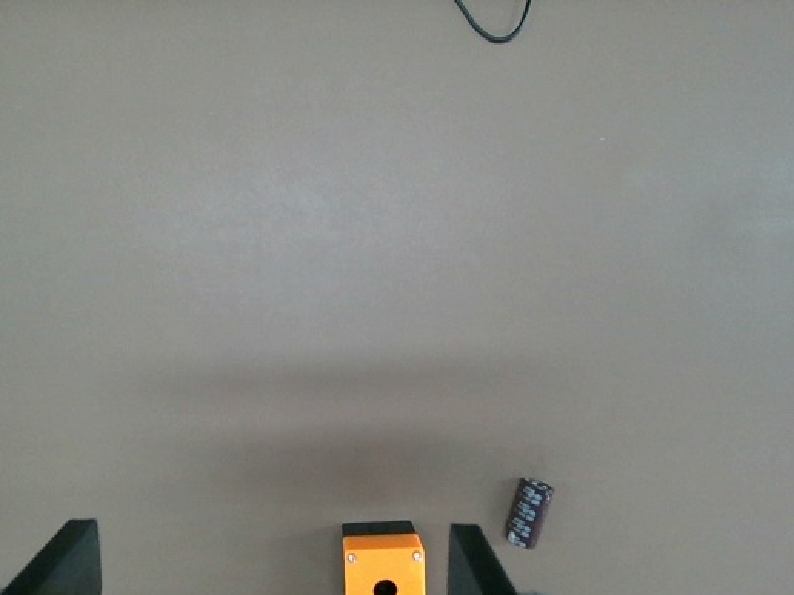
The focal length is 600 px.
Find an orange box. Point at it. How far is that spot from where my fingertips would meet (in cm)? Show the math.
Where the fingertips would meet: at (280, 538), depth ≈ 16.4 cm
Orange box: at (382, 551), depth ≈ 53.6 cm
Ahead = object depth - fingertip depth = 53.6 - 16.4 = 37.2 cm
Right of the fingertips ≈ 6.8 cm
Down from the fingertips ≈ 14.7 cm
Distance = √(ahead² + right² + down²) = √(37.2² + 6.8² + 14.7²) = 40.6 cm
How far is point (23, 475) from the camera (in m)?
0.59
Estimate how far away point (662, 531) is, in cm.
59.5
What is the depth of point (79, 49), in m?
0.56
